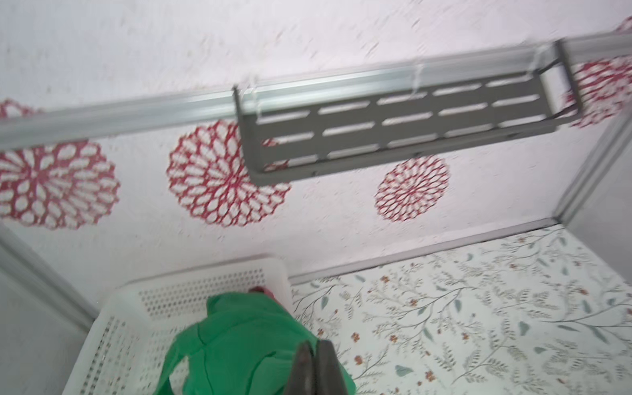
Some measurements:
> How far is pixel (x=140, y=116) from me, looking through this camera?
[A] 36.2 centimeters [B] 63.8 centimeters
[A] 36.2 centimeters
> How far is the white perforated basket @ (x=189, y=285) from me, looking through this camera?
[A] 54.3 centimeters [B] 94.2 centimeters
[A] 54.3 centimeters
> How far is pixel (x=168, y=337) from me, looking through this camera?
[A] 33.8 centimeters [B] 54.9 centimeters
[B] 54.9 centimeters
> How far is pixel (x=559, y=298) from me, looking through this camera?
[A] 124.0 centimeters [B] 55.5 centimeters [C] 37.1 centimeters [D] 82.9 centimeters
[B] 55.5 centimeters
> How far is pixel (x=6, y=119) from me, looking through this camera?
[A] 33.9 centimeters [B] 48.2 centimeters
[A] 33.9 centimeters
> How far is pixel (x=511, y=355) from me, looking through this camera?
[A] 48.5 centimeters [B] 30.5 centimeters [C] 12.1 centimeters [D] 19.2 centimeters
[A] 48.5 centimeters
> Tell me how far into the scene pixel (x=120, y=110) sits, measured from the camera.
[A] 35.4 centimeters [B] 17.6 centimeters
[A] 35.4 centimeters
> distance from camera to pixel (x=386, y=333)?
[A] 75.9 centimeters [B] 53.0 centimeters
[B] 53.0 centimeters
